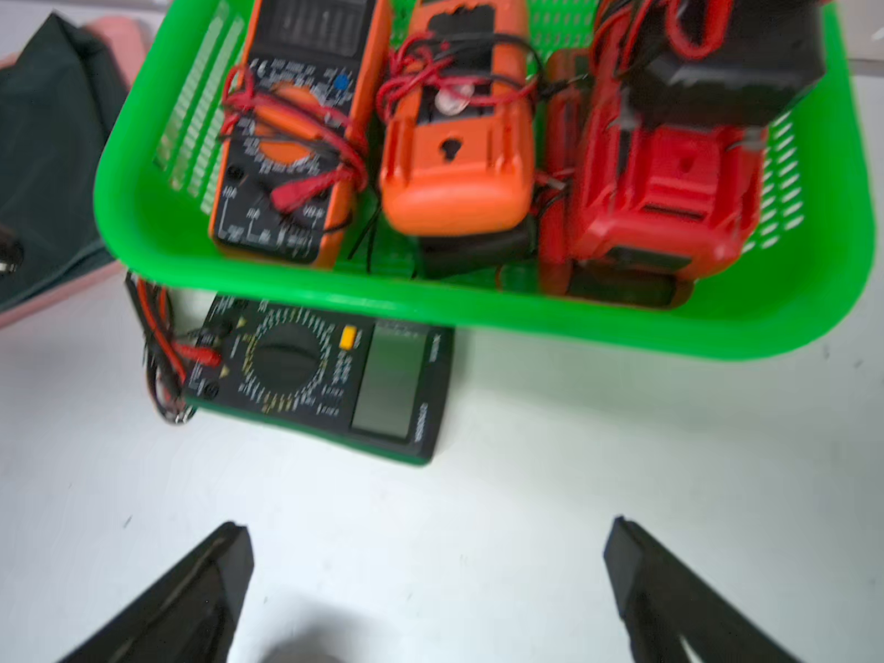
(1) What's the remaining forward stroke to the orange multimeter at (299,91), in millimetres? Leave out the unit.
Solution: 188
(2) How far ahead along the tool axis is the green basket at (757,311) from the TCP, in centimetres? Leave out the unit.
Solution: 8.7
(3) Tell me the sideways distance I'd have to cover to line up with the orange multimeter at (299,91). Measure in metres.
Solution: left: 0.075
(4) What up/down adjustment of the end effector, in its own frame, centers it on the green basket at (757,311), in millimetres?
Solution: up: 21
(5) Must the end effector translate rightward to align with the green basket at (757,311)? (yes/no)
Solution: Yes.
